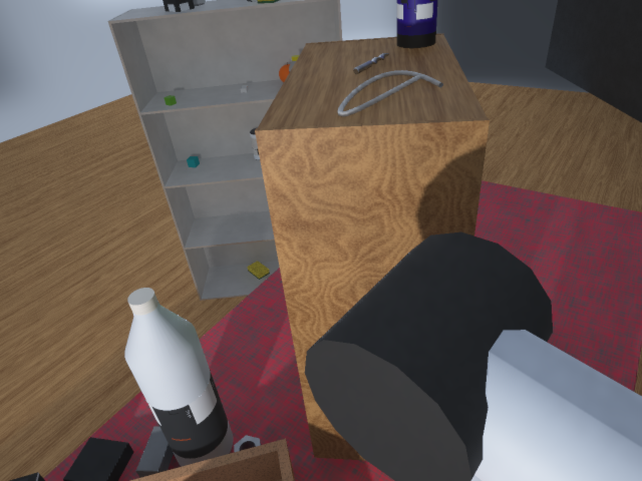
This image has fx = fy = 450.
distance from camera to the bottle at [176, 381]?
=> 55.1cm.
What's the camera depth reading for the point at [501, 347]?
=> 23.5cm.
Estimate depth: the point at [168, 264].
=> 239.9cm.
Give me the range from the camera to the block at [154, 455].
=> 66.3cm.
The bottle at [176, 381] and the block at [154, 455]: distance?
=> 19.4cm.
